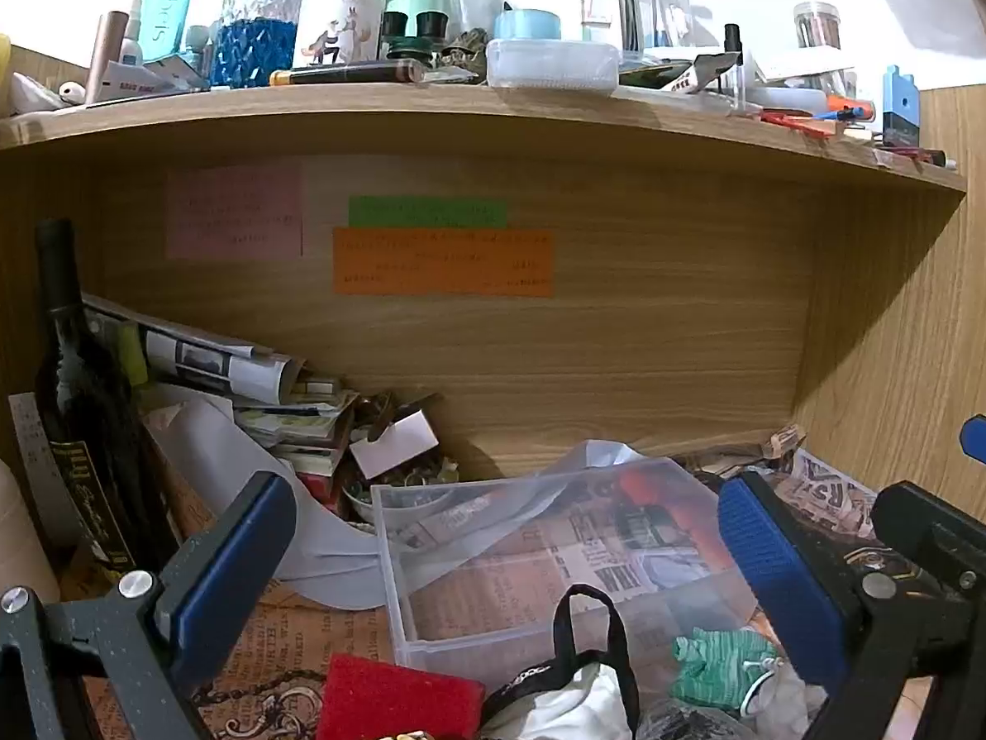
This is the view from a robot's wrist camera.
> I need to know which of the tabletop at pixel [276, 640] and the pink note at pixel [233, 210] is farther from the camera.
the pink note
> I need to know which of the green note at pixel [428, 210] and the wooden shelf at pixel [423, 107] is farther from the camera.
the green note
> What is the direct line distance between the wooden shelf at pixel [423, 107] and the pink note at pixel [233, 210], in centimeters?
28.5 cm
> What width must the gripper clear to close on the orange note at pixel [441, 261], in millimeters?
61 mm
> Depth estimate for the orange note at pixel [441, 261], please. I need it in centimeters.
45.9 cm
